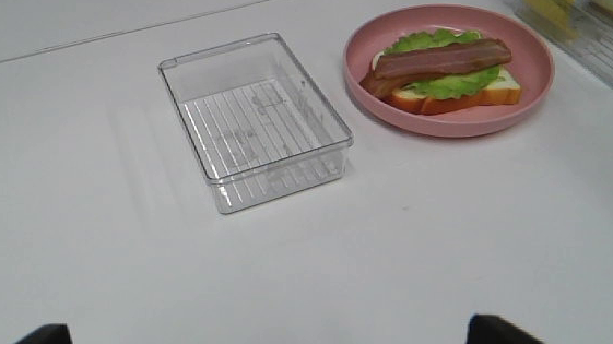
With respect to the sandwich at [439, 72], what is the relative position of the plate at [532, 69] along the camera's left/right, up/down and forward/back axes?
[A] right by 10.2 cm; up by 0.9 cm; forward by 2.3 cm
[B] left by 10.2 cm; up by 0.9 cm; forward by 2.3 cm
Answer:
[A] right by 10.2 cm; up by 0.9 cm; forward by 2.3 cm
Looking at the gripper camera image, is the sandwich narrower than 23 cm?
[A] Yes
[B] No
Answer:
[A] Yes
